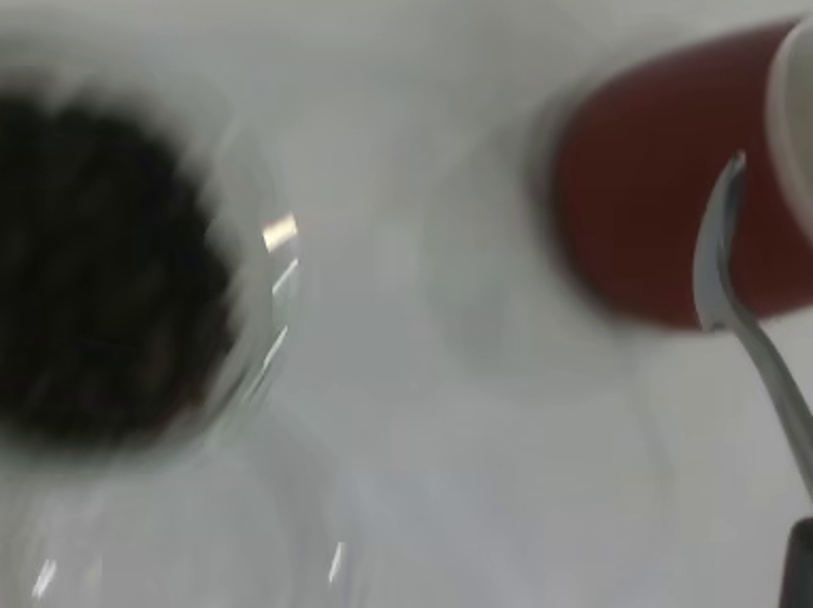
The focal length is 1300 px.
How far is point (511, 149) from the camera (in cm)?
41.9
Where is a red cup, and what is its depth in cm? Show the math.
Position in the image: (799, 96)
Edges: (700, 46), (777, 314)
Size in the image = sqrt((777 - 700)^2 + (314 - 46)^2) = 279 px
Actual size ≈ 8.2 cm
Depth = focal length * actual size / size in the image = 1300 * 8.2 / 279 = 38.2 cm
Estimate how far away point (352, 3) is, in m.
0.39
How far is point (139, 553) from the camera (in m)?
0.31
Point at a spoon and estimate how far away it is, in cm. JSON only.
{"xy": [714, 294], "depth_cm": 38.3}
